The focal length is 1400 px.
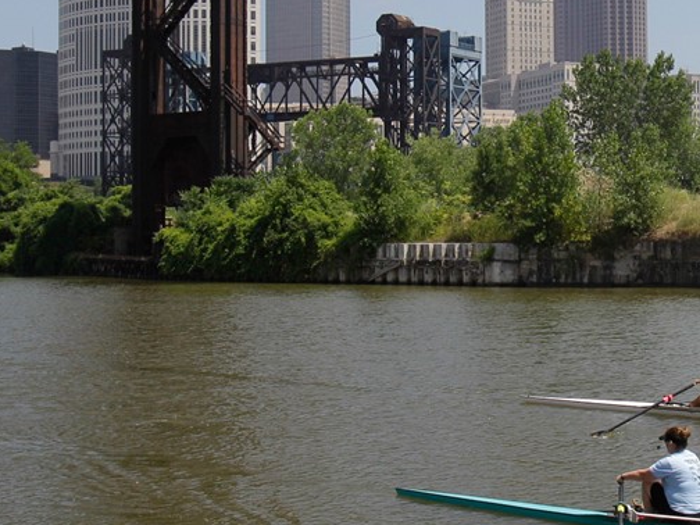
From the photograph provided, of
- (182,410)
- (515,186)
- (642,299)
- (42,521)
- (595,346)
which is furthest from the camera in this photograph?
(515,186)

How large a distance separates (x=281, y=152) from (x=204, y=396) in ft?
167

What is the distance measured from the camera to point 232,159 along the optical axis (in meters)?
70.5

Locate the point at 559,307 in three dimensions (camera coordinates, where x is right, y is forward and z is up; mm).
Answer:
(7135, 47687, -1565)

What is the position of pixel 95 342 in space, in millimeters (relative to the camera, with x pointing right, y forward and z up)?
(-6880, 39429, -2152)

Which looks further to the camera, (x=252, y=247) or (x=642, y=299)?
(x=252, y=247)

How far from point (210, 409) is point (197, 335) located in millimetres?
13770

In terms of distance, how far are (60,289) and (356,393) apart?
39.9 meters

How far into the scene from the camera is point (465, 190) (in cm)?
7663

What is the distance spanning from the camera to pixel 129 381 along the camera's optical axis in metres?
30.9

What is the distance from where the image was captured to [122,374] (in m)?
32.1

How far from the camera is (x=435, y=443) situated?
22.3m

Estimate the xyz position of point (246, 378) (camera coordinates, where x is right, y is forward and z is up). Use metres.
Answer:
(-2.18, 30.53, -2.46)

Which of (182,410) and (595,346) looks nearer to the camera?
(182,410)

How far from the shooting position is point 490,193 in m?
64.5

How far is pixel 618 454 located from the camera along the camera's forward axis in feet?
69.9

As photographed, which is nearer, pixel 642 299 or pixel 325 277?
pixel 642 299

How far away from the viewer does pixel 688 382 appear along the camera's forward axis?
28.5 meters

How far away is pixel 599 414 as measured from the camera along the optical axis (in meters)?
24.6

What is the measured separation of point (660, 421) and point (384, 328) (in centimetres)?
1750

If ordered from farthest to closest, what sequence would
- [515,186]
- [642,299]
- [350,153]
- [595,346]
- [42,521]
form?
[350,153], [515,186], [642,299], [595,346], [42,521]

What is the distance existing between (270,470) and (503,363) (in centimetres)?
1220

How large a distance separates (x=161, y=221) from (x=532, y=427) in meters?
52.2
